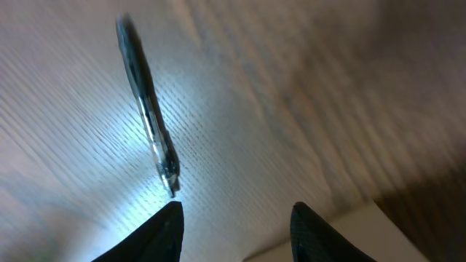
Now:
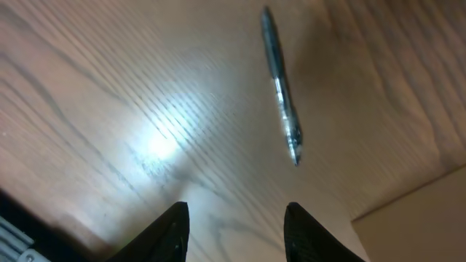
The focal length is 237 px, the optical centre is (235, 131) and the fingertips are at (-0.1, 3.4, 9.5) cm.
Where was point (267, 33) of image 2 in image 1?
[123, 44]
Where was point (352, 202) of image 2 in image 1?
[241, 241]
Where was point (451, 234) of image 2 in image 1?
out of view
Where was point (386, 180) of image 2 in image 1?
[275, 218]
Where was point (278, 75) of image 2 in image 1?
[140, 94]
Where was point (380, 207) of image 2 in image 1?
[272, 247]
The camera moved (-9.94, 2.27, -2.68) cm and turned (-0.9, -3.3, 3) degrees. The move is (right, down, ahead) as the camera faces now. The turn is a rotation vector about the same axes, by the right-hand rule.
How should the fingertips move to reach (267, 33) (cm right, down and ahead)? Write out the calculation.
Match in image 1: (123, 44)
Lens distortion: small
Without the rotation = (123, 44) rotated by (0.9, 3.3, -3) degrees = (134, 48)
Disparity in x = 134 − 267 = -133 px
Pixels from centre = 134 − 235 = -101 px
Depth = (focal length × move right − pixels from centre × move ahead) / disparity = (237 × (-9.94) − (-101) × (-2.68)) / (-133) = (-2355.78 − 270.68) / (-133) = -2626.46 / (-133) = 19.7 cm
Right of the camera = (x − centre x) × depth / focal length = (267 − 235) × 19.7 / 237 = 2.7 cm
Down from the camera = (y − centre y) × depth / focal length = (33 − 131) × 19.7 / 237 = -8.1 cm
Offset = (right, down, depth) − fingertips = (2.7, -8.1, 19.7) − (-0.1, 3.4, 9.5) = (2.8, -11.5, 10.2) cm
If I closed now, would that point be between the fingertips? no
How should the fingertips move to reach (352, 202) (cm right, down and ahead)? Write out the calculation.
Match in image 1: (241, 241)
Lens distortion: small
Without the rotation = (241, 241) rotated by (0.9, 3.3, -3) degrees = (260, 236)
Disparity in x = 260 − 352 = -92 px
Pixels from centre = 260 − 235 = 25 px
Depth = (focal length × move right − pixels from centre × move ahead) / disparity = (237 × (-9.94) − 25 × (-2.68)) / (-92) = (-2355.78 − (-67)) / (-92) = -2288.78 / (-92) = 24.9 cm
Right of the camera ≈ 12.5 cm
Down from the camera ≈ 7.6 cm
Offset = (right, down, depth) − fingertips = (12.5, 7.6, 24.9) − (-0.1, 3.4, 9.5) = (12.6, 4.2, 15.4) cm
If I closed now, would that point be between the fingertips? no
